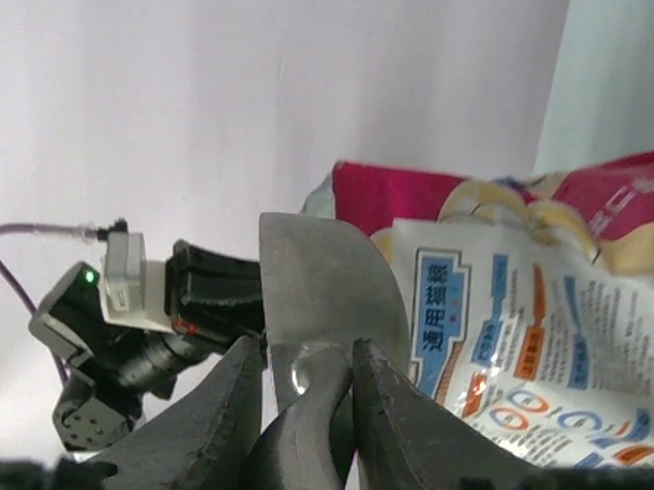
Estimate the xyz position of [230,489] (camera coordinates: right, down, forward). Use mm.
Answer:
(-13, 34, 85)

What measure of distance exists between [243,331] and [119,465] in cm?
40.0

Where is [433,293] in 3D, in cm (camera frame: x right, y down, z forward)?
(6.1, 2.8, 36.1)

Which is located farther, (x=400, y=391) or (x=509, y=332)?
(x=509, y=332)

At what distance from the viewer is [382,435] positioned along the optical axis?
87 mm

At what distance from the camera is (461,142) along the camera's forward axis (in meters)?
0.848

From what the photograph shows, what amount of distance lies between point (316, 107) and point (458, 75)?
18.6cm

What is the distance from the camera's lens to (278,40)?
787 mm

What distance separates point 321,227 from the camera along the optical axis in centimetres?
18.5

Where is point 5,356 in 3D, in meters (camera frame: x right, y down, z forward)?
(-0.481, 0.166, 0.918)

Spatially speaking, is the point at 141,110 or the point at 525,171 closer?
the point at 141,110

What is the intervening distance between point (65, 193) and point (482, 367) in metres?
0.667

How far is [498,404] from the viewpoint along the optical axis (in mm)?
358

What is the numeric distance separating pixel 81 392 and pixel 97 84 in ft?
1.422

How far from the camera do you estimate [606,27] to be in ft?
2.180

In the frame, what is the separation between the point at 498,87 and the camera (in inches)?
32.47

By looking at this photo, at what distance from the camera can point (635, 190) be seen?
39.1cm

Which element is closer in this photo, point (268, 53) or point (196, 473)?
point (196, 473)

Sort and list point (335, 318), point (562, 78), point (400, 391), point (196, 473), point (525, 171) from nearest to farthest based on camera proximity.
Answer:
1. point (196, 473)
2. point (400, 391)
3. point (335, 318)
4. point (562, 78)
5. point (525, 171)

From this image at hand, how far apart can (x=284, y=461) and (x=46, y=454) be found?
40.90 inches

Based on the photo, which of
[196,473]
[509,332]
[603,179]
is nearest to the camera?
[196,473]

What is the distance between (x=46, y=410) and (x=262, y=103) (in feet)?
1.908

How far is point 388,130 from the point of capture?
837 mm
